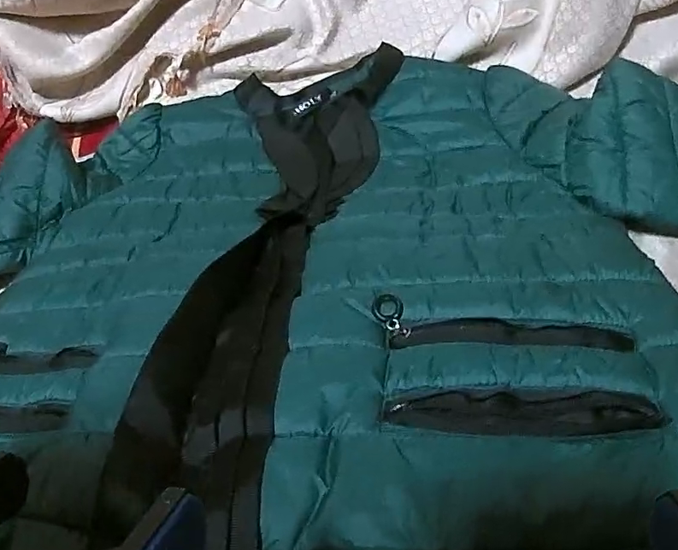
please estimate depth for the surface at (x=474, y=270)
Options: 11 in | 23 in | 5 in | 2 in
11 in
the camera and the surface at (x=533, y=125) less than 40 in apart?
Options: Yes | No
Yes
Depth to the surface at (x=299, y=541), please.
Options: 2 in | 4 in | 7 in
7 in
Compare the depth of the surface at (x=315, y=90) and the surface at (x=603, y=321); which is closer to the camera?
Options: the surface at (x=603, y=321) | the surface at (x=315, y=90)
the surface at (x=603, y=321)
Which of these is closer to the viewer: the surface at (x=528, y=258) or the surface at (x=293, y=494)?
Options: the surface at (x=293, y=494) | the surface at (x=528, y=258)
the surface at (x=293, y=494)
